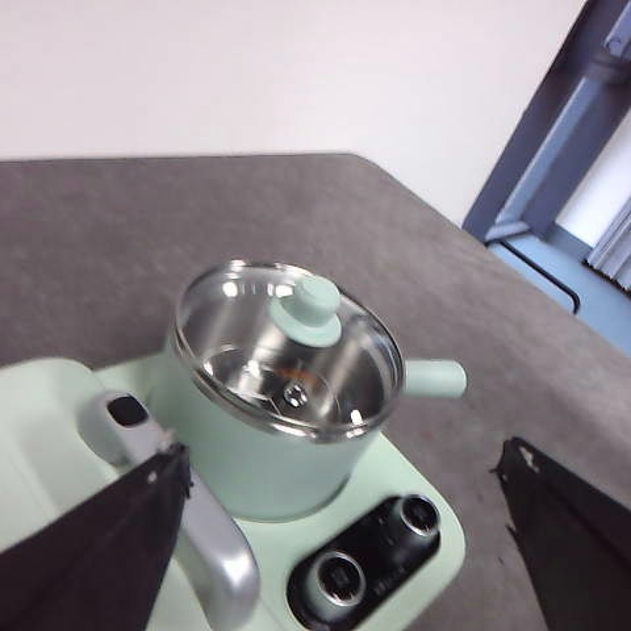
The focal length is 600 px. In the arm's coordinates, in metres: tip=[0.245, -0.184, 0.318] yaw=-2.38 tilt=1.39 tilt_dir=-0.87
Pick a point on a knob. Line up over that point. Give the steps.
Knob: at (334, 584)
Spot straight below the gripper: below the picture
Error right in the picture ≈ 0.064 m
Error up in the picture ≈ 0.127 m
Picture right, in the arm's axes = (cos(yaw), sin(yaw)) = (cos(-2.38), sin(-2.38)) = (-0.724, -0.690)
Picture up, in the arm's axes = (-sin(yaw), cos(yaw)) = (0.690, -0.724)
Move = error right · picture right + error up · picture up = 0.064 · (-0.724, -0.690) + 0.127 · (0.690, -0.724) = (0.041, -0.136) m
Target = tip + move = (0.245, -0.184) + (0.041, -0.136) = (0.286, -0.320) m
Length of the move = √(0.041² + (-0.136)²) = 0.142 m
Lined up to begin with (within 0.02 m)? 0.142 ≥ 0.02, so no
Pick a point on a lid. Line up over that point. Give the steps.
Lid: at (274, 341)
Spot straight below the gripper: below the picture
Error right in the picture ≈ -0.007 m
Error up in the picture ≈ 0.226 m
Picture right, in the arm's axes = (cos(yaw), sin(yaw)) = (cos(-2.38), sin(-2.38)) = (-0.724, -0.690)
Picture up, in the arm's axes = (-sin(yaw), cos(yaw)) = (0.690, -0.724)
Move = error right · picture right + error up · picture up = -0.007 · (-0.724, -0.690) + 0.226 · (0.690, -0.724) = (0.161, -0.159) m
Target = tip + move = (0.245, -0.184) + (0.161, -0.159) = (0.406, -0.343) m
Length of the move = √(0.161² + (-0.159)²) = 0.226 m
Lined up to begin with (within 0.02 m)? 0.226 ≥ 0.02, so no
